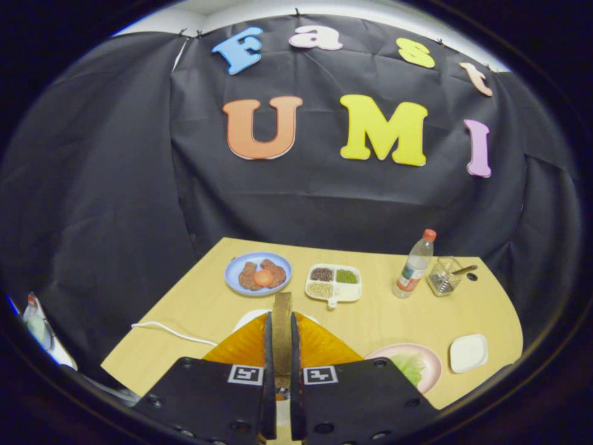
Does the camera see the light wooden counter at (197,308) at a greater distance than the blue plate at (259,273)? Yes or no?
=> No.
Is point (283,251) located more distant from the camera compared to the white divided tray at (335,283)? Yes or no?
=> Yes.
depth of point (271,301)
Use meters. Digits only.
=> 0.483
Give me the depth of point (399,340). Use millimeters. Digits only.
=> 334
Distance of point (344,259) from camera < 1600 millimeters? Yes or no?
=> Yes.
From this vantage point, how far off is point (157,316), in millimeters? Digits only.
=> 359
